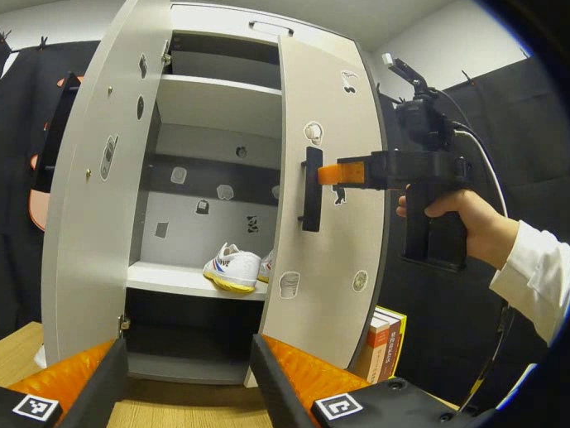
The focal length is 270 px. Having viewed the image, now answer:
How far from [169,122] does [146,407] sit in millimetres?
858

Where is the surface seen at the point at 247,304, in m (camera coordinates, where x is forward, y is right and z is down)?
(0.802, -0.104, 0.326)

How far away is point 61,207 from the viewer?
0.143 meters

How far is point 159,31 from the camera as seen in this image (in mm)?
327

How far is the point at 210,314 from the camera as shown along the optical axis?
0.759 m

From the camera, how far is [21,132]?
55.5 centimetres

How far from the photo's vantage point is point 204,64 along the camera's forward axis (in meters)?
0.609

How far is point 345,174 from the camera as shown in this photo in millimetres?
387

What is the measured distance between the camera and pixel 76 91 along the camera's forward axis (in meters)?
0.177

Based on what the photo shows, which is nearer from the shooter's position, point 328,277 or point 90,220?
point 90,220

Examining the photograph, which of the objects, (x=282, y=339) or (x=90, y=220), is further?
(x=282, y=339)

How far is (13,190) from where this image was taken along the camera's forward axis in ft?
1.783

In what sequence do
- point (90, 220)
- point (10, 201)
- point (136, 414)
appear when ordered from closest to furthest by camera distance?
point (90, 220), point (136, 414), point (10, 201)

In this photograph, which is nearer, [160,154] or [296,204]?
[296,204]

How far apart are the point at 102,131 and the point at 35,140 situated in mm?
805

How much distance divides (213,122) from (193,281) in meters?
0.491

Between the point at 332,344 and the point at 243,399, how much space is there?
277mm

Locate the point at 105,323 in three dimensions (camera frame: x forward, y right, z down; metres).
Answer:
(0.266, -0.227, 0.172)

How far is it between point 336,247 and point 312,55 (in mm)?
489

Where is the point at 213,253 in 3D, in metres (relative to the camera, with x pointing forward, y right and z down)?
(0.710, -0.197, 0.127)

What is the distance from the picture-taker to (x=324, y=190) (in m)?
0.488

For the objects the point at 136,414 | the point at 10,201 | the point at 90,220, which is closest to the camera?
the point at 90,220

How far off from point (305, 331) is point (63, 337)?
435 mm
